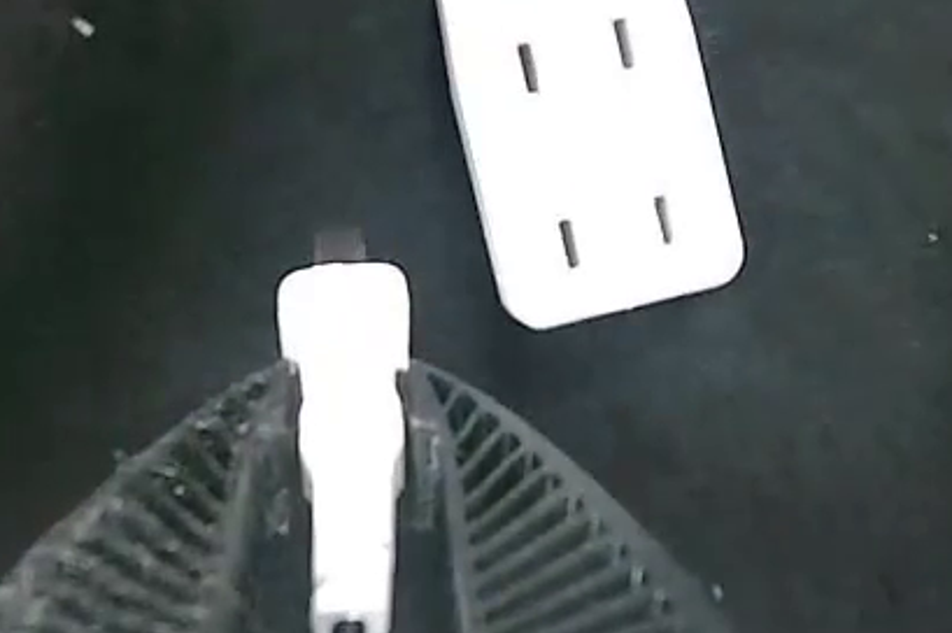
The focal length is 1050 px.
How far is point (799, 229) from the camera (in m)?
0.15
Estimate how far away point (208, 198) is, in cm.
14.8
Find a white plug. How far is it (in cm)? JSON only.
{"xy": [345, 340], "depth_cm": 12.2}
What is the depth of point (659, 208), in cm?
13.2
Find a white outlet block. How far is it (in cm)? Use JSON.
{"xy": [590, 112], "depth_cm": 13.0}
